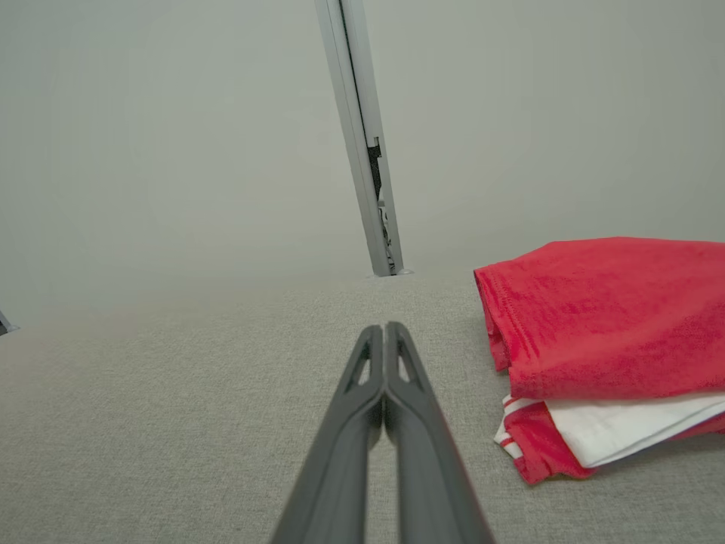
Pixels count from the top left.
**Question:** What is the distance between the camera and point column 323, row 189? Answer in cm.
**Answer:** ~72 centimeters

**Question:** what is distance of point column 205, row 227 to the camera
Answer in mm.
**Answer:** ~779 millimeters

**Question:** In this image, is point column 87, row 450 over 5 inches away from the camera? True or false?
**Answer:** true

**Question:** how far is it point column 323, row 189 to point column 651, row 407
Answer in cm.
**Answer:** ~63 centimeters

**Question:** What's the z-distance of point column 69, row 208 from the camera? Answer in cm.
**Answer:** ~80 centimeters

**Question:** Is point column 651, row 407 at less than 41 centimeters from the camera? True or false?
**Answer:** true

